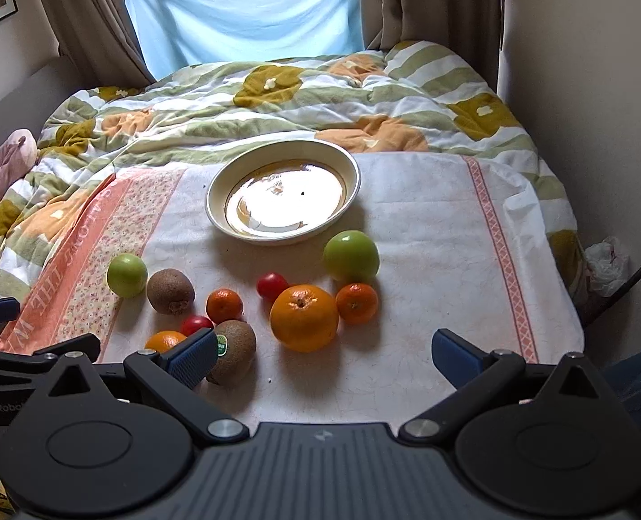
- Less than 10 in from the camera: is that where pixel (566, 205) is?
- nope
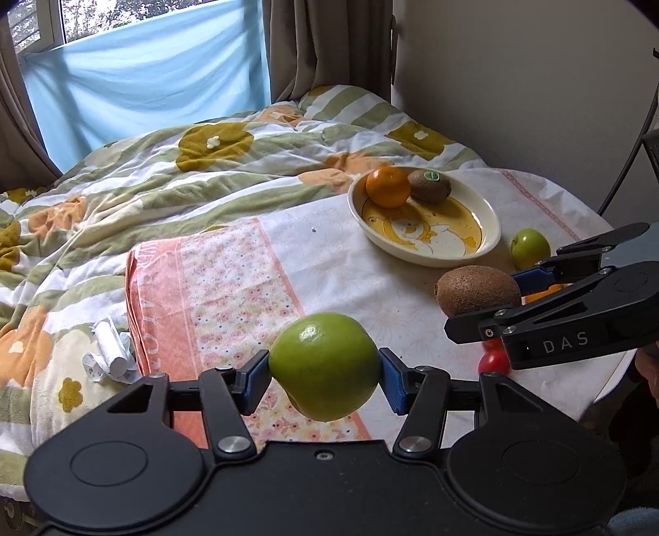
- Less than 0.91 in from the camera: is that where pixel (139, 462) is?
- nope
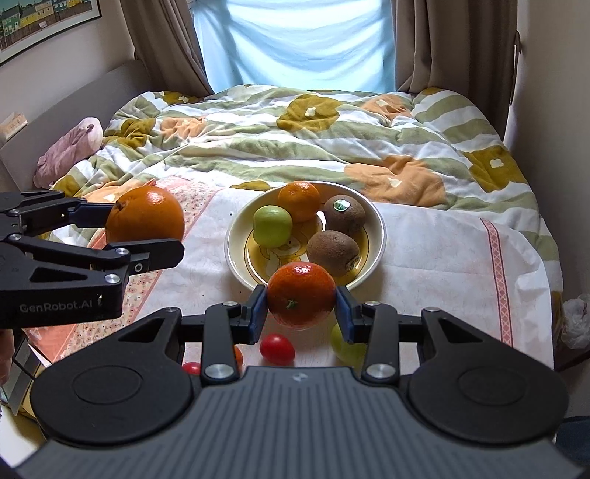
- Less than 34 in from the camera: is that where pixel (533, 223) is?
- yep
